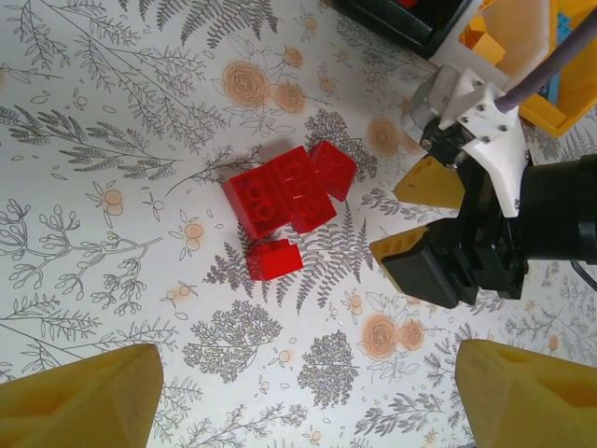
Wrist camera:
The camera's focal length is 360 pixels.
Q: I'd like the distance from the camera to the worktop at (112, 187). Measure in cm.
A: 24.4
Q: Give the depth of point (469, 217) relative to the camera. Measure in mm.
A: 207
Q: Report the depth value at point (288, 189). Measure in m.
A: 0.278
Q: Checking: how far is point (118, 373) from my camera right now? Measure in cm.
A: 7.5
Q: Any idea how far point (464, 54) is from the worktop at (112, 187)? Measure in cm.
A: 36.0
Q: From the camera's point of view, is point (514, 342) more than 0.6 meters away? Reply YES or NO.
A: NO.
